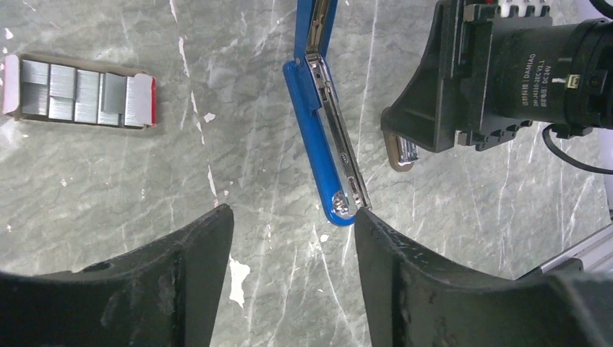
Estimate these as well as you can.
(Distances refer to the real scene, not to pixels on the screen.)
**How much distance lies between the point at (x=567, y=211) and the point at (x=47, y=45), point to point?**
0.623 metres

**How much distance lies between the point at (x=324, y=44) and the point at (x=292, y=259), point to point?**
0.181 metres

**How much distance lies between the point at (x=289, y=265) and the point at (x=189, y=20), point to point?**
0.213 metres

